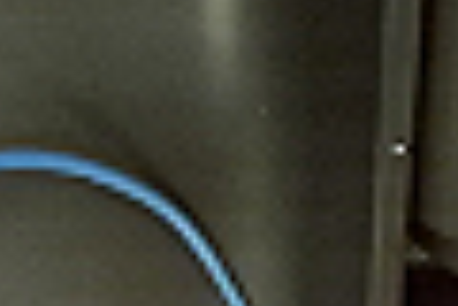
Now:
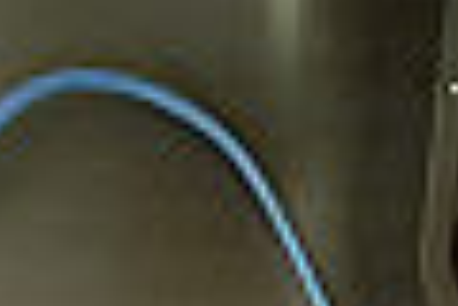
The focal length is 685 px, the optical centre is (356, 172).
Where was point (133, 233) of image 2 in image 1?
out of view
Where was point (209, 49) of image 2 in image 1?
[144, 115]
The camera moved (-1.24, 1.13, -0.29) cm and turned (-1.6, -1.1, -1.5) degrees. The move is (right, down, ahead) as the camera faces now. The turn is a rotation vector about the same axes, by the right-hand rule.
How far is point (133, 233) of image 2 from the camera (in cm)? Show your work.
In image 1: out of view, so can't triangulate
Depth by eye ≈ 17.9 cm
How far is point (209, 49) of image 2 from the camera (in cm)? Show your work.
In image 1: (144, 115)
Lens distortion: small
Without the rotation = (144, 115) rotated by (1.6, 1.1, 1.5) degrees = (160, 91)
Parallax in x = 160 - 209 = -49 px
Pixels from centre = 160 - 356 = -196 px
Depth = (focal length · move right - pixels from centre · move ahead) / parallax = (685 · (-1.24) - (-196) · (-0.29)) / (-49) = (-849.4 - 56.84) / (-49) = -906.24 / (-49) = 18.5 cm
